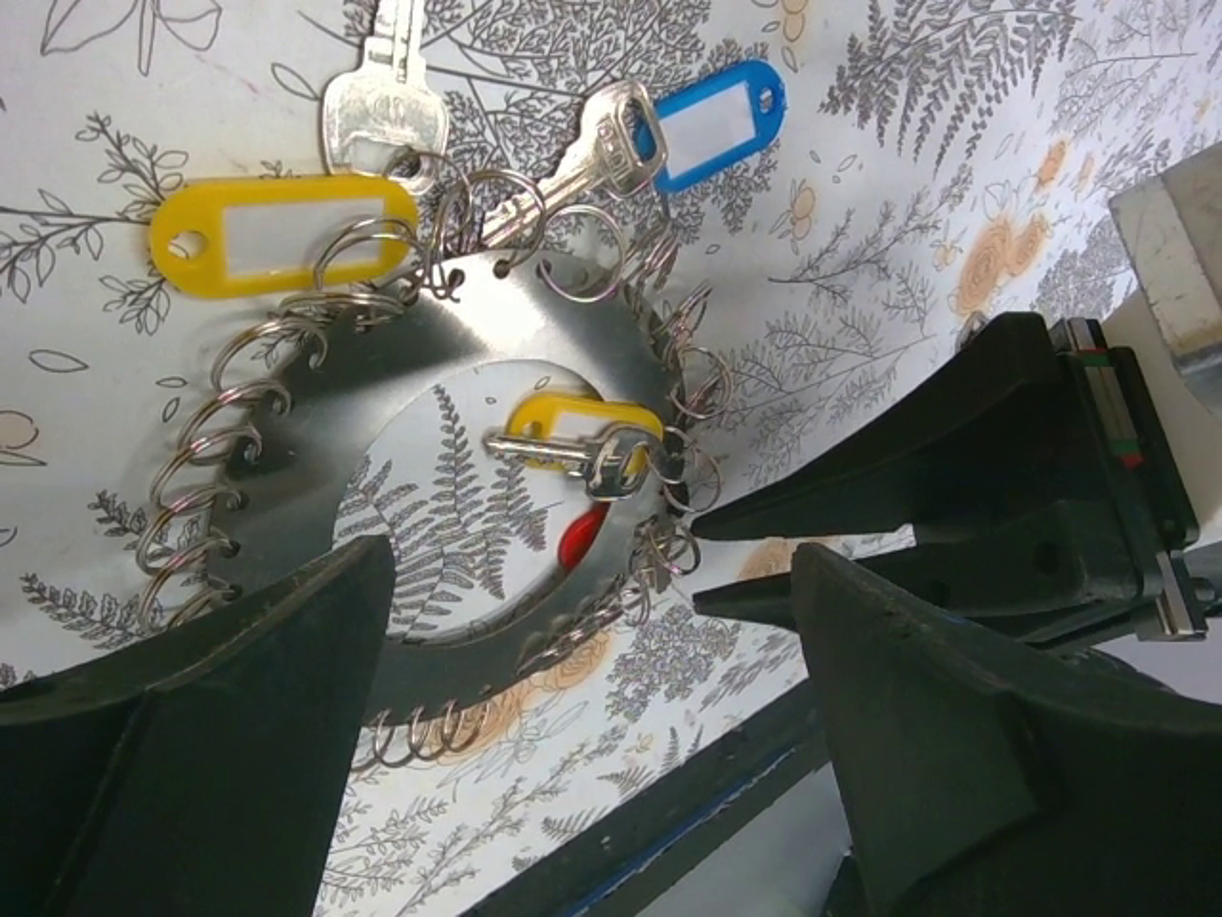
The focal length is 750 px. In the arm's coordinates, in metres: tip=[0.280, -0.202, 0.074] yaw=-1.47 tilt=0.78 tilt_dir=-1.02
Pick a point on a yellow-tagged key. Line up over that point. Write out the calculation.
Yellow-tagged key: at (289, 218)
Spot straight below the gripper: (439, 444)
Gap right in the picture ≈ -0.025 m
Gap up in the picture ≈ 0.060 m
Picture right, in the arm's axes = (cos(yaw), sin(yaw)) = (cos(-1.47), sin(-1.47)) = (0.101, -0.995)
Picture up, in the arm's axes = (-sin(yaw), cos(yaw)) = (0.995, 0.101)
Move = gap right × picture right + gap up × picture up = -0.025 × (0.101, -0.995) + 0.060 × (0.995, 0.101) = (0.057, 0.031) m
New position = tip + move = (0.280, -0.202) + (0.057, 0.031) = (0.337, -0.171) m
Length of the move = √(0.057² + 0.031²) = 0.065 m
Lined up already (within 0.02 m)? 0.065 ≥ 0.02, so no
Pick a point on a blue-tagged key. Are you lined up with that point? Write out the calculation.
Blue-tagged key: at (707, 125)
Spot straight below the gripper: (439, 444)
Gap right in the picture ≈ 0.083 m
Gap up in the picture ≈ 0.067 m
Picture right, in the arm's axes = (cos(yaw), sin(yaw)) = (cos(-1.47), sin(-1.47)) = (0.101, -0.995)
Picture up, in the arm's axes = (-sin(yaw), cos(yaw)) = (0.995, 0.101)
Move = gap right × picture right + gap up × picture up = 0.083 × (0.101, -0.995) + 0.067 × (0.995, 0.101) = (0.075, -0.076) m
New position = tip + move = (0.280, -0.202) + (0.075, -0.076) = (0.355, -0.278) m
Length of the move = √(0.075² + (-0.076)²) = 0.107 m
Lined up (within 0.02 m)? 0.107 ≥ 0.02, so no
